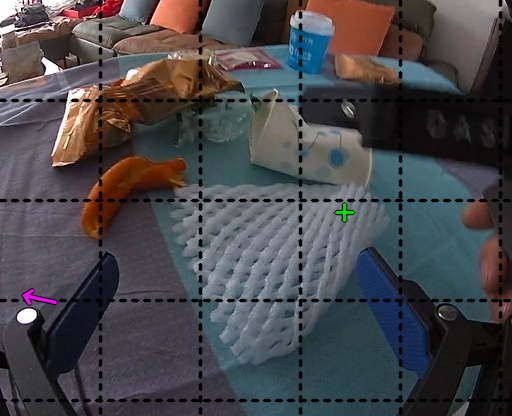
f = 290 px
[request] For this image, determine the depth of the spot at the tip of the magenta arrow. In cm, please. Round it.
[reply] 11
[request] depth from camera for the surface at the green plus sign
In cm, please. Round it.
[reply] 15
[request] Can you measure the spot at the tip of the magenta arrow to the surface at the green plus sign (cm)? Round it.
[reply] 17
